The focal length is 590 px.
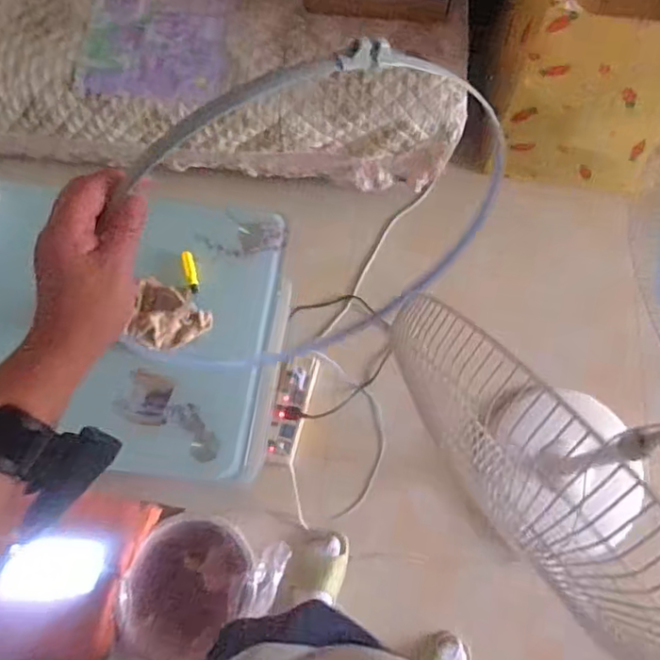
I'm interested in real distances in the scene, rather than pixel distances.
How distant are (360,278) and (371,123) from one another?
42.7 centimetres

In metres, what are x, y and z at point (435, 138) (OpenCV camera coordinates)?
(0.272, -0.492, 1.455)

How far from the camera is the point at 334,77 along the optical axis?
1.373 metres

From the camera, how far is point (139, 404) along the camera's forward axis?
3.609 feet

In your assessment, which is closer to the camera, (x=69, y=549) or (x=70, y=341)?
(x=70, y=341)

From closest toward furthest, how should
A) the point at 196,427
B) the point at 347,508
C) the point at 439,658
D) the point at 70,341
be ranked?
1. the point at 70,341
2. the point at 196,427
3. the point at 439,658
4. the point at 347,508

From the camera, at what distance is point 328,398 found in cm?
151.3

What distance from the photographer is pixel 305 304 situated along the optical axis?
1.628 metres

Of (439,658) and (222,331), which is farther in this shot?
(439,658)

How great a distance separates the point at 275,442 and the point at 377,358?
33.0 centimetres

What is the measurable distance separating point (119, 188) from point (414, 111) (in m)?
1.112

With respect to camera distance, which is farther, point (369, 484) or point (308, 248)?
point (308, 248)

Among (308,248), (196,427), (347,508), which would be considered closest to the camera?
(196,427)

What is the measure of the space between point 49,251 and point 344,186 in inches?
49.73

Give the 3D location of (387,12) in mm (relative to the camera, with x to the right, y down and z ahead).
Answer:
(149, -803, 1425)

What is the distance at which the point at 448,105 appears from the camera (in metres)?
1.378

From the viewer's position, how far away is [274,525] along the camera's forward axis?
1.398 meters

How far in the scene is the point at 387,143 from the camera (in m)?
1.489

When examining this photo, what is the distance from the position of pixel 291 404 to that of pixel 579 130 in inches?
38.93

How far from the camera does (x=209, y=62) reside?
145.3cm

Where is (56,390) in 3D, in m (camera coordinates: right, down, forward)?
(-0.181, 0.038, 0.421)

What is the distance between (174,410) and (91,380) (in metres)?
0.151

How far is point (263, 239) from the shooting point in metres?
1.197
